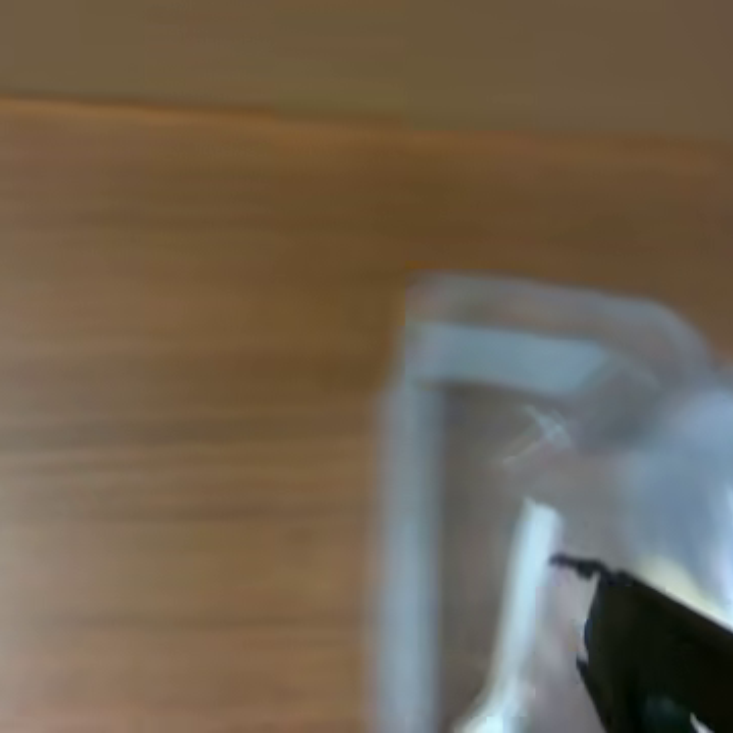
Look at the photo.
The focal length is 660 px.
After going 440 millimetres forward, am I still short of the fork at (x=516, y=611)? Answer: No
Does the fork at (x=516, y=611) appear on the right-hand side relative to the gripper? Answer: Yes
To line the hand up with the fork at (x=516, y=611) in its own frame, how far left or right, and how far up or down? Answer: Right 123 millimetres; down 188 millimetres
